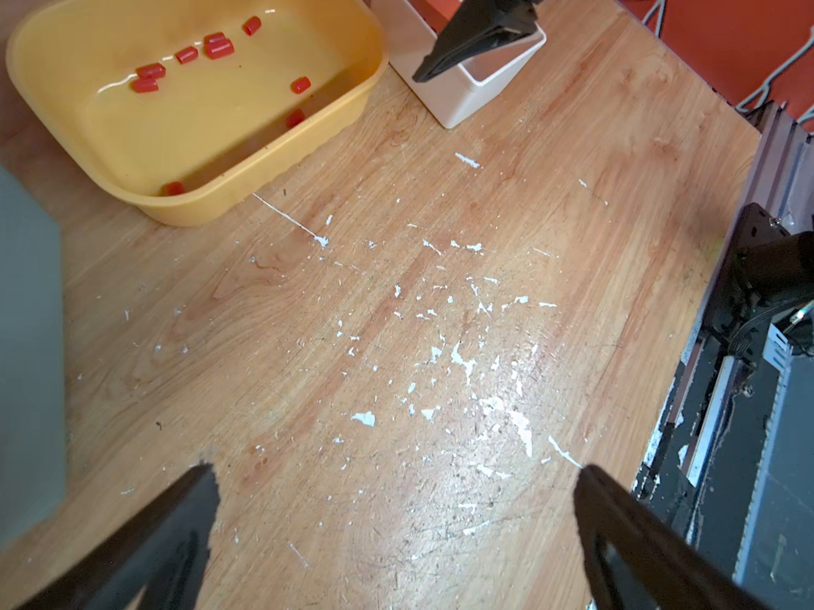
**Question:** Please say whether the small white bin @ (472, 82) lies to the right of the robot's hand.
**Answer:** Yes

**Question:** how far do the fingers have to go forward to get to the small white bin @ (472, 82)
**Answer:** Approximately 0.300 m

